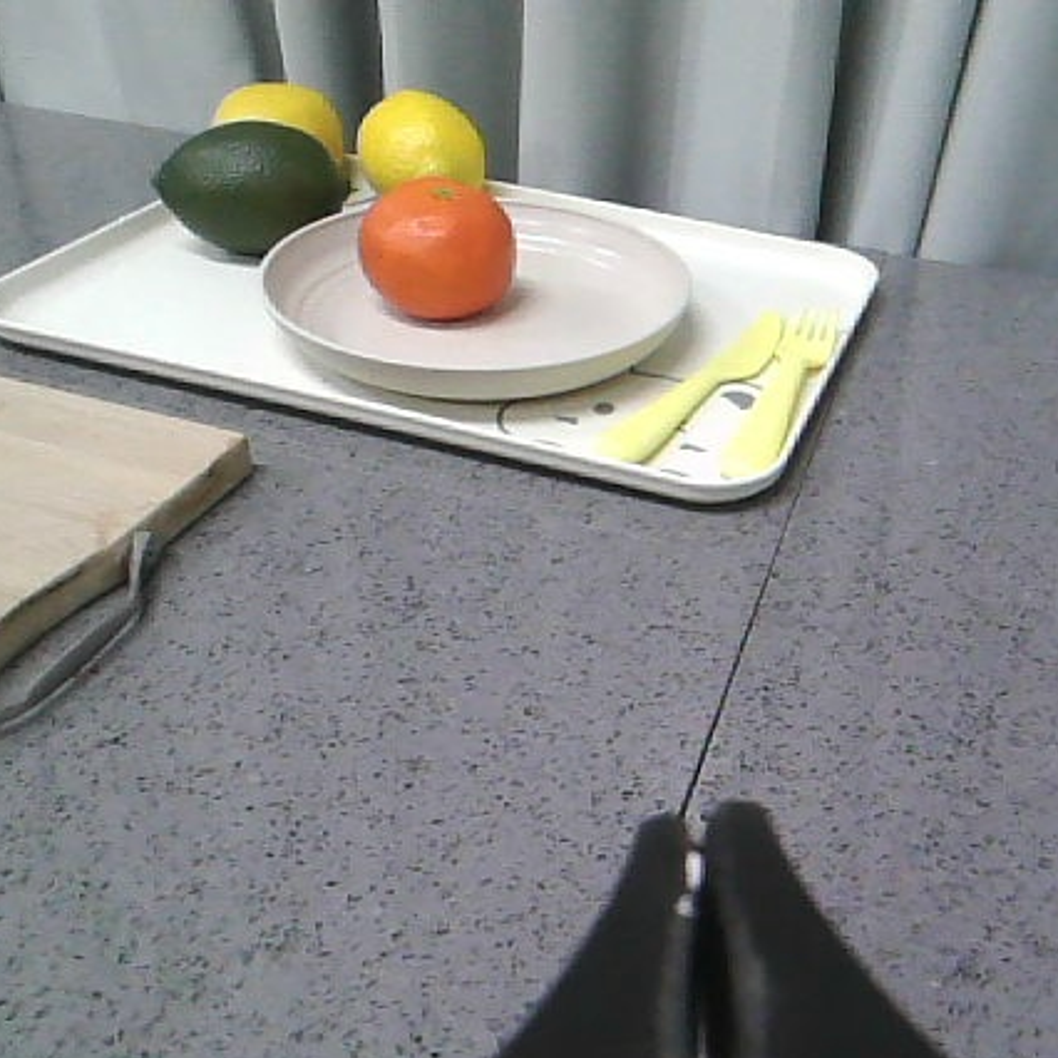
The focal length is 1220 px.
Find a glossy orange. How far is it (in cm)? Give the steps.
Pixel: (438, 254)
Edges: (358, 248), (515, 248)
Apparent span = 515 - 358 = 157 px
True span ≈ 7.1 cm
Depth = focal length * true span / apparent span = 1220 * 7.1 / 157 = 55.2 cm
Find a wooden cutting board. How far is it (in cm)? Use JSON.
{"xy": [36, 483], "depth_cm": 43.5}
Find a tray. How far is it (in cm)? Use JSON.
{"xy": [135, 296], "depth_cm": 58.9}
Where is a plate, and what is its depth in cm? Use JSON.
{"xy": [597, 296], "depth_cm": 62.2}
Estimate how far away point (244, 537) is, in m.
0.445
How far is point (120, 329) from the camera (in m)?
0.562
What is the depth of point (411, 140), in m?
0.646
